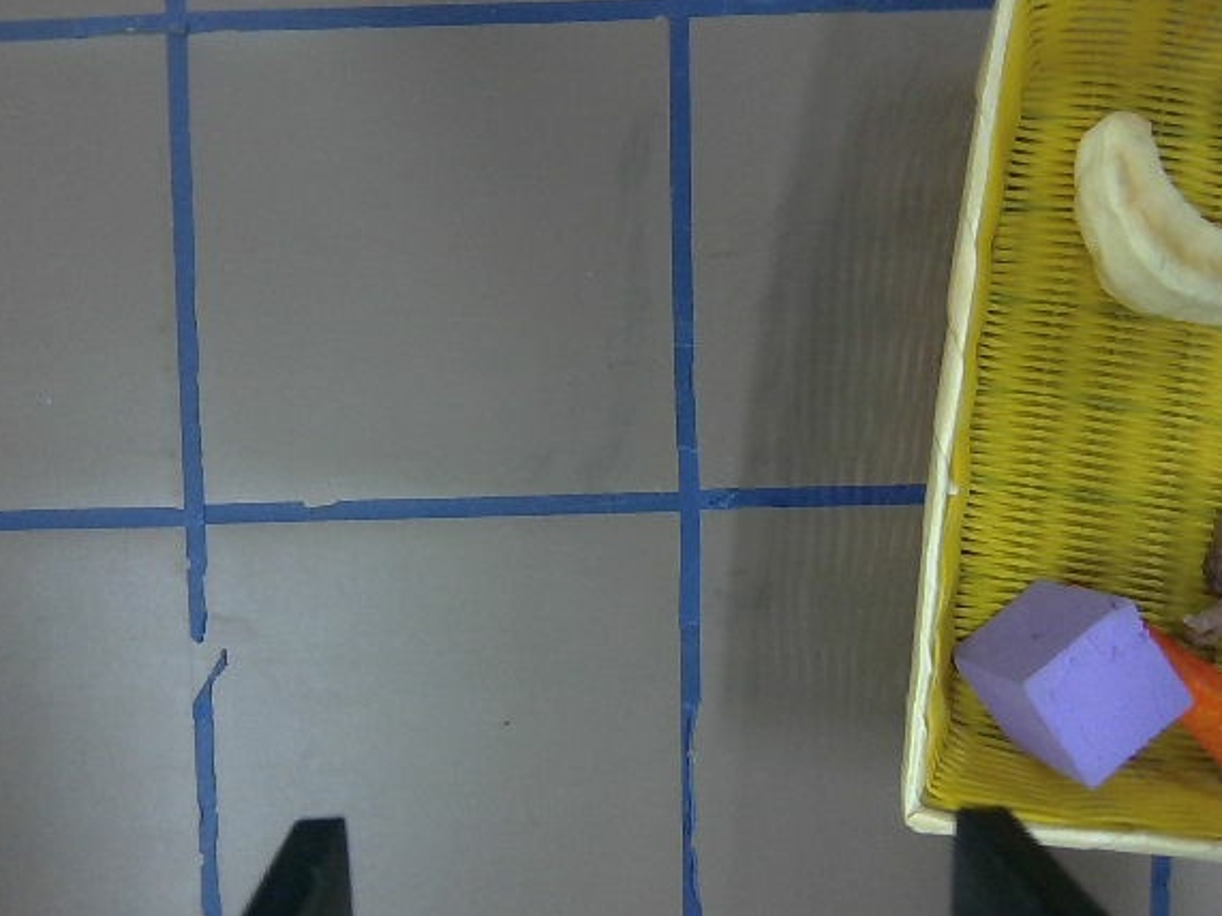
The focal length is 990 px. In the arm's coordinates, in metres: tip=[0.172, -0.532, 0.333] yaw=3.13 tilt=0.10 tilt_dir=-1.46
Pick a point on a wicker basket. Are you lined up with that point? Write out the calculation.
Wicker basket: at (1092, 431)
Going straight down, the gripper lands at: (607, 593)
Error right in the picture: about 0.237 m
Error up in the picture: about 0.078 m
Picture right, in the arm's axes = (cos(yaw), sin(yaw)) = (cos(3.13), sin(3.13)) = (-1.000, 0.012)
Picture up, in the arm's axes = (-sin(yaw), cos(yaw)) = (-0.012, -1.000)
Move = error right * picture right + error up * picture up = 0.237 * (-1.000, 0.012) + 0.078 * (-0.012, -1.000) = (-0.238, -0.075) m
Goal = tip + move = (0.172, -0.532) + (-0.238, -0.075) = (-0.066, -0.607) m
Distance to move = sqrt((-0.238)^2 + (-0.075)^2) = 0.250 m
Lined up (within 0.02 m)? 0.250 >= 0.02, so no
